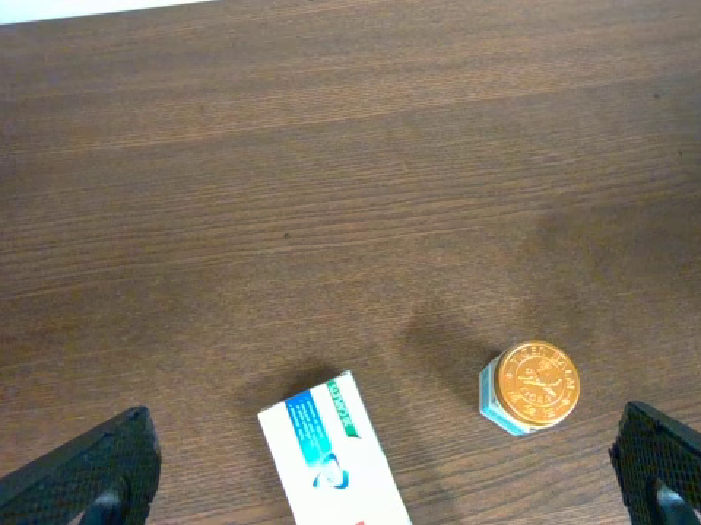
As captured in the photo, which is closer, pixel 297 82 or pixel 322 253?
pixel 322 253

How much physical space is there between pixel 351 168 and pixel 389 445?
0.187 m

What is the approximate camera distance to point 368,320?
291 millimetres

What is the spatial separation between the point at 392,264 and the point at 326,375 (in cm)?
8.1

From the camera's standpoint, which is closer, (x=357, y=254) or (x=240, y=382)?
(x=240, y=382)

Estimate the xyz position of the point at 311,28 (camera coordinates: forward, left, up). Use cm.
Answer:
(40.1, 3.2, 19.6)

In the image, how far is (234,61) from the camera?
390mm

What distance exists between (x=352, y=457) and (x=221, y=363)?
101 mm

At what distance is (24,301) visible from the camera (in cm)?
31.5

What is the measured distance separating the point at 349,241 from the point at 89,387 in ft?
0.579

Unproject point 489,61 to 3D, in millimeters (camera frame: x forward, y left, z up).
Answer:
(372, -112, 161)

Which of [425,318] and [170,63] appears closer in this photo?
[425,318]

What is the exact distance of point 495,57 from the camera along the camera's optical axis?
0.373 metres

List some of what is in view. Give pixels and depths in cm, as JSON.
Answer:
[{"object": "box", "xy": [389, 489], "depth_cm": 22.6}]

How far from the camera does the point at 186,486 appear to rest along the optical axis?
261 millimetres

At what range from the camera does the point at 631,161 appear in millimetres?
324

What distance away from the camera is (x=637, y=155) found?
325mm

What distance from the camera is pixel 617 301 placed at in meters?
0.283
